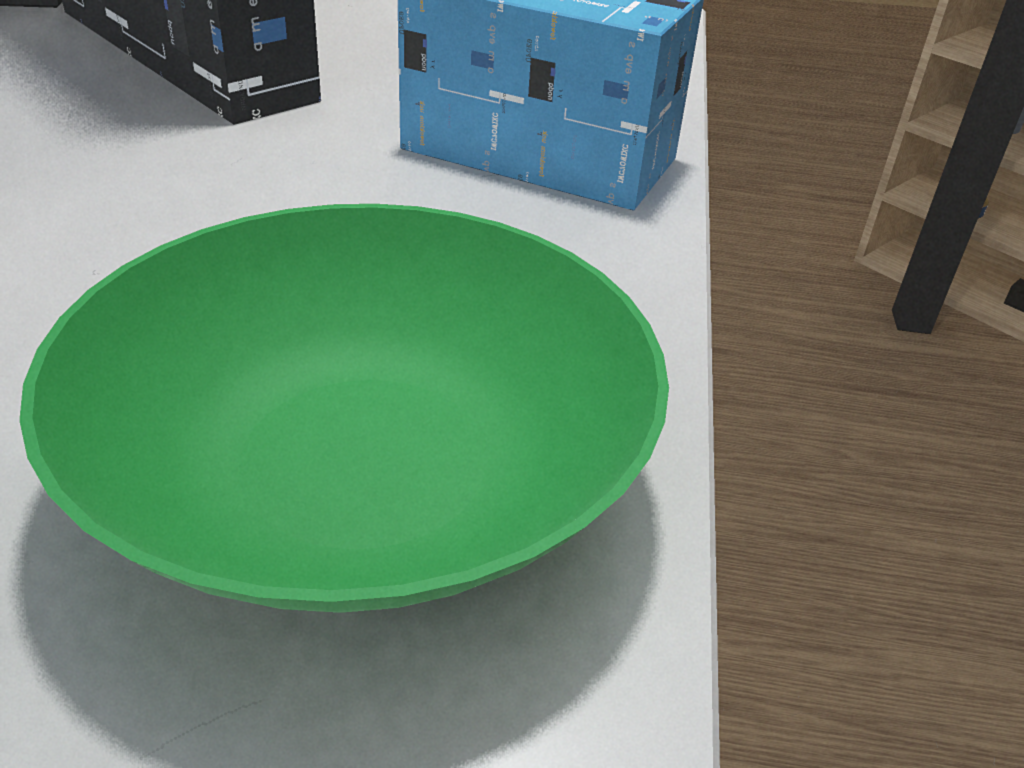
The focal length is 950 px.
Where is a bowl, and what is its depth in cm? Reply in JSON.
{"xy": [344, 405], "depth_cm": 30.7}
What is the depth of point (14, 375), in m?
0.316
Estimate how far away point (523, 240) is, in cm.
32.0
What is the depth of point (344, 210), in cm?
32.8
